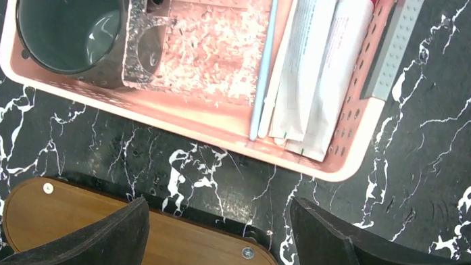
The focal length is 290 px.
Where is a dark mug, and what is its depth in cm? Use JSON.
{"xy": [71, 30], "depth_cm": 27.3}
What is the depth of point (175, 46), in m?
0.298
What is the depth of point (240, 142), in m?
0.234
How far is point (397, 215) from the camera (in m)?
0.288
